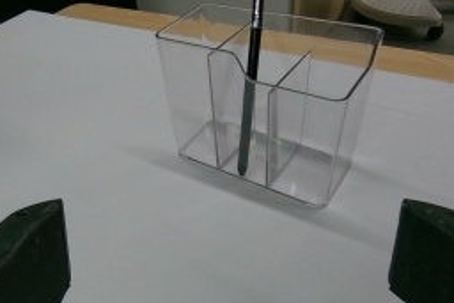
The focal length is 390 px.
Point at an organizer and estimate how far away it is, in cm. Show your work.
Position in the image: (311, 82)
Edges: (235, 173), (274, 15)
Size in the image = √((274 − 235)² + (173 − 15)²) = 163 px
Actual size ≈ 11.0 cm
Depth = focal length × actual size / size in the image = 390 × 11.0 / 163 = 26.3 cm
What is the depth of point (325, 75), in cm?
25.6
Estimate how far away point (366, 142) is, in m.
0.30
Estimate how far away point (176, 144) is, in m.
0.31
